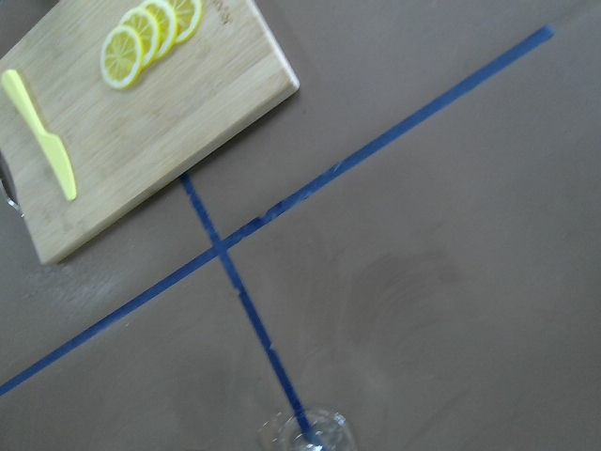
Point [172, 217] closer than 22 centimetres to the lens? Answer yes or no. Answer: No
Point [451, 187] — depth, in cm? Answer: 34.8 centimetres
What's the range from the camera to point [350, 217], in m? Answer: 0.374 metres
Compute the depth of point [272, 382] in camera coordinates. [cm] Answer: 39.3 centimetres
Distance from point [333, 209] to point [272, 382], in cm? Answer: 16.6 centimetres
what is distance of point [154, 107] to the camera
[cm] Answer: 42.4 centimetres
